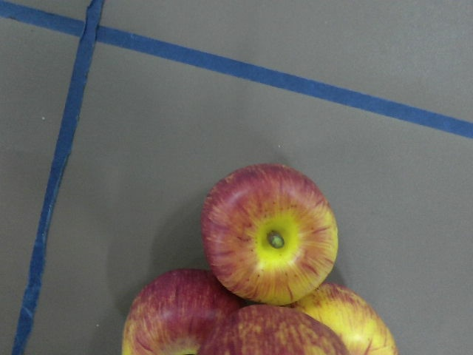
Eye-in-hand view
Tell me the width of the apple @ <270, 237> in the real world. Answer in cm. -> Around 6.0 centimetres
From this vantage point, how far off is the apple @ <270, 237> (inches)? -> Around 6.0 inches
